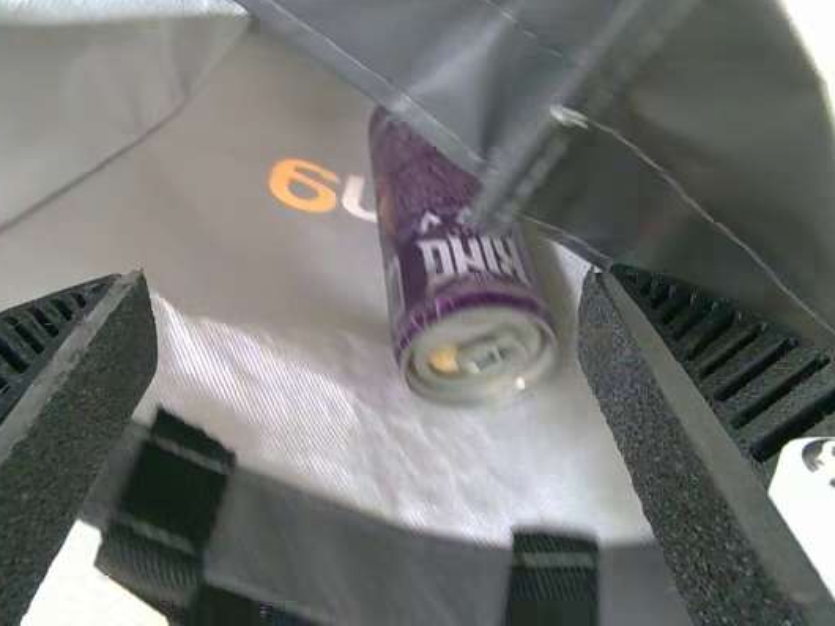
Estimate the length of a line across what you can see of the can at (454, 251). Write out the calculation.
Actual span ≈ 5.7 cm
Edge pixels: (383, 262), (522, 241)
Span in the image = sqrt((522 - 383)^2 + (262 - 241)^2) = 141 px
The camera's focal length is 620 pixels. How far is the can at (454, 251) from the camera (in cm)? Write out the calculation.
Depth = focal length * actual span / span in the image = 620 * 5.7 / 141 = 25.1 cm
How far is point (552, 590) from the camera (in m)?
0.187
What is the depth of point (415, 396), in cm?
23.6
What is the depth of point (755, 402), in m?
0.075
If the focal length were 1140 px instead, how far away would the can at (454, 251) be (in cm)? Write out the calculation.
Depth = focal length * actual span / span in the image = 1140 * 5.7 / 141 = 46.1 cm
